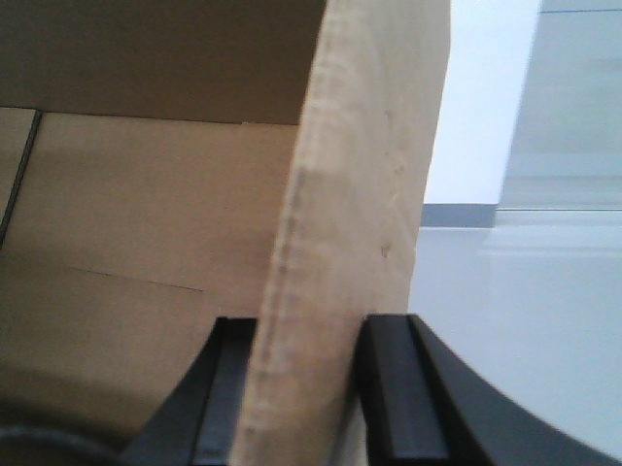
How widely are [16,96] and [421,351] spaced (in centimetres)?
42.3

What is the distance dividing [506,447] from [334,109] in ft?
0.186

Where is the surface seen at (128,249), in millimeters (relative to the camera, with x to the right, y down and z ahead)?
(-138, 25, 367)

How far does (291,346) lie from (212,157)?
1.026ft

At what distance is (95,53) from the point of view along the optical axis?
306 millimetres

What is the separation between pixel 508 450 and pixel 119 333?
337 millimetres

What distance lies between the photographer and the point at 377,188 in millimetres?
120

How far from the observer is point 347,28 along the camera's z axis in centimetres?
8.9

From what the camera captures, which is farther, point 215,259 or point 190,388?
point 215,259

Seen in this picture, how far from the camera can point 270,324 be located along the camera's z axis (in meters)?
0.072

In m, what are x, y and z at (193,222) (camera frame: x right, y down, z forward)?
(-0.087, 0.005, 0.359)

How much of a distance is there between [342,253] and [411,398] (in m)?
0.027

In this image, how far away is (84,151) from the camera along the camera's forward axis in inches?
15.77

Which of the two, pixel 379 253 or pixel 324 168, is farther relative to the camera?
pixel 379 253

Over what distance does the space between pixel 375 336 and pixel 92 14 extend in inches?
9.89

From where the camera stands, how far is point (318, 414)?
0.082 metres

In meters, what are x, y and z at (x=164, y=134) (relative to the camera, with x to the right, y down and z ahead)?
(-0.117, -0.065, 0.387)

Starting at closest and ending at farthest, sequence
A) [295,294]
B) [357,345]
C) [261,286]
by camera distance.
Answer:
1. [295,294]
2. [357,345]
3. [261,286]

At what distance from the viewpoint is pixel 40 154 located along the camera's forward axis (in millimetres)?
411

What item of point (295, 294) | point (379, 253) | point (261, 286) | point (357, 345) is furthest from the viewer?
point (261, 286)

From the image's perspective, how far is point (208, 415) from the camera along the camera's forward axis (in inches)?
3.05

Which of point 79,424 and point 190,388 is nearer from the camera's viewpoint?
point 190,388

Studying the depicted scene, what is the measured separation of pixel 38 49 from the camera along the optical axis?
309 millimetres
